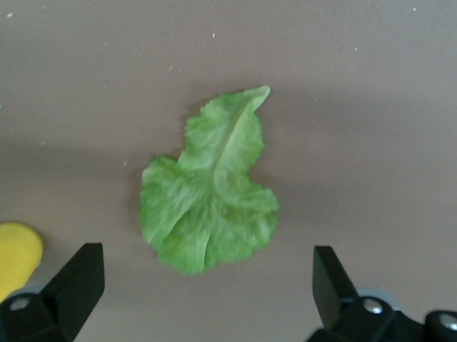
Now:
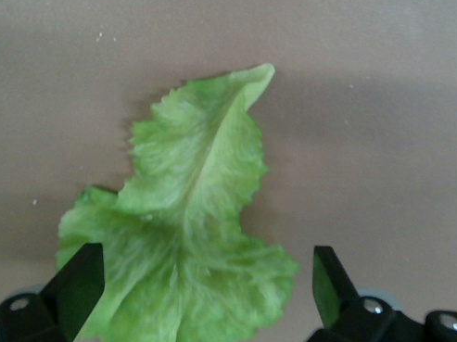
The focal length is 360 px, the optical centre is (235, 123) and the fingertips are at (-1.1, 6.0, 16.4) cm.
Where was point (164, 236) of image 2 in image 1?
[201, 186]
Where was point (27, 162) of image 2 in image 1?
[123, 139]
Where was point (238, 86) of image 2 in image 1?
[249, 98]
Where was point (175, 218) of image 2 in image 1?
[208, 175]
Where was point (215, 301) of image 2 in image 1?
[230, 228]
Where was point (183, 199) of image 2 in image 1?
[213, 164]
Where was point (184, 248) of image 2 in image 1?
[213, 193]
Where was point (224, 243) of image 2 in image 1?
[238, 188]
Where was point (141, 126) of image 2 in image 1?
[192, 120]
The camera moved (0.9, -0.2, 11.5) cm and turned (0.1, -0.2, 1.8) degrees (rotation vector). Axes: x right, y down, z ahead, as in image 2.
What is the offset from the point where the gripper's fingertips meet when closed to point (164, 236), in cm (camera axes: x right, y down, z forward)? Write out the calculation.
Same point in image 1: (201, 186)
Lens distortion: small
Without the rotation = (201, 186) rotated by (-0.1, 0.2, -1.8) degrees = (204, 188)
Disparity in y = 188 - 236 = -48 px
Pixels from centre = 188 - 123 = 65 px
Depth = (focal length × move down - pixels from centre × move ahead) / disparity = (360 × (-0.2) - 65 × 11.5) / (-48) = (-72 - 747.5) / (-48) = -819.5 / (-48) = 17.1 cm
Right of the camera = (x - centre x) × depth / focal length = (164 - 235) × 17.1 / 360 = -3.4 cm
Down from the camera = (y - centre y) × depth / focal length = (236 - 123) × 17.1 / 360 = 5.4 cm
From the fingertips = (right, down, depth) - fingertips = (-3.4, 5.4, 17.1) - (-1.1, 6.0, 16.4) = (-2.3, -0.6, 0.7) cm
Is that point where the fingertips would close? maybe
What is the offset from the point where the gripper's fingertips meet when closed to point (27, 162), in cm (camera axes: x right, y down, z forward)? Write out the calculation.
Same point in image 1: (123, 139)
Lens distortion: small
Without the rotation = (123, 139) rotated by (-0.1, 0.2, -1.8) degrees = (125, 143)
Disparity in x = 125 - 27 = 98 px
Pixels from centre = 125 - 235 = -110 px
Depth = (focal length × move right - pixels from centre × move ahead) / disparity = (360 × 0.9 - (-110) × 11.5) / 98 = (324 - (-1265)) / 98 = 1589 / 98 = 16.2 cm
Right of the camera = (x - centre x) × depth / focal length = (27 - 235) × 16.2 / 360 = -9.4 cm
Down from the camera = (y - centre y) × depth / focal length = (162 - 123) × 16.2 / 360 = 1.8 cm
From the fingertips = (right, down, depth) - fingertips = (-9.4, 1.8, 16.2) - (-1.1, 6.0, 16.4) = (-8.3, -4.2, -0.2) cm
Is that point where the fingertips would close? no
